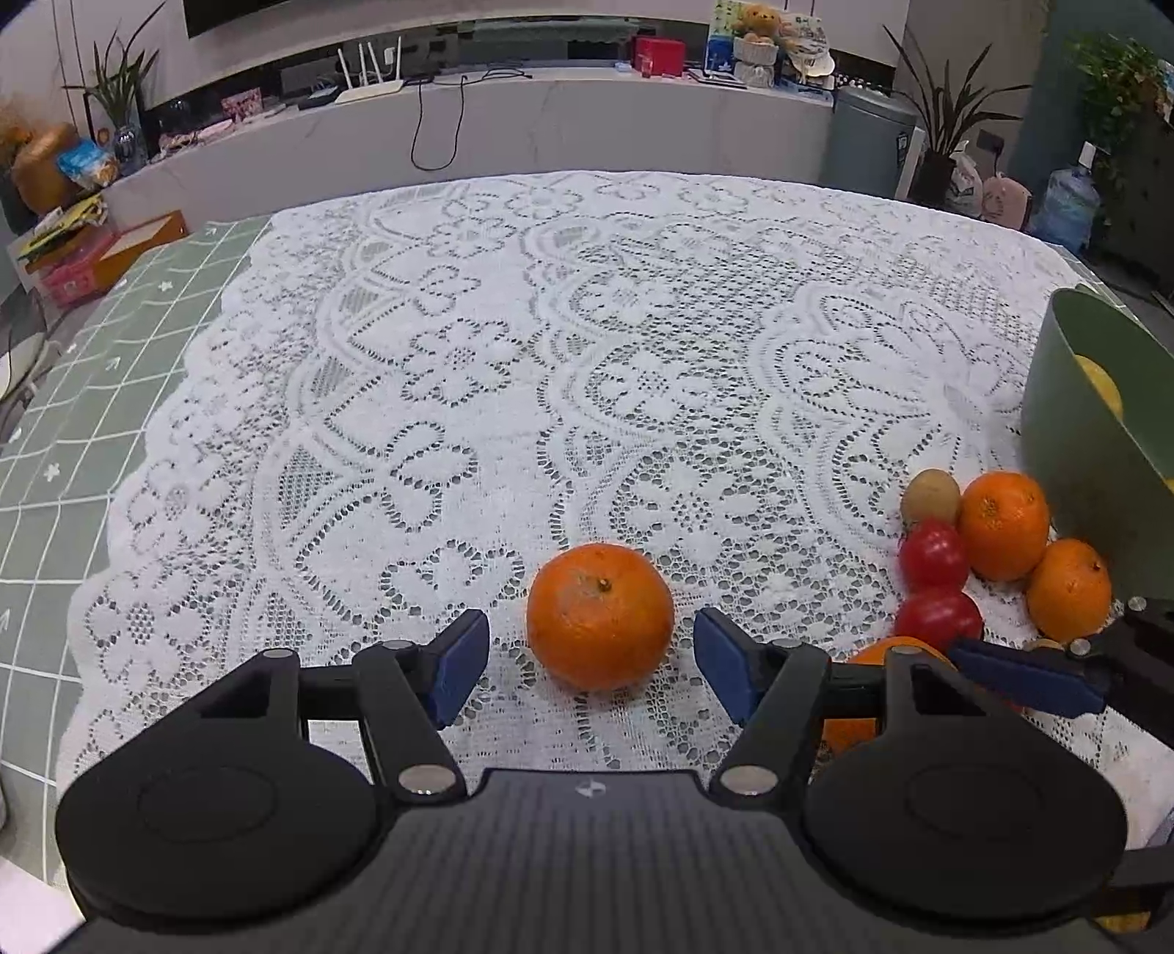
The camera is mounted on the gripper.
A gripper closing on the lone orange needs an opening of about 42 mm.
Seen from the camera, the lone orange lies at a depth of 144 mm.
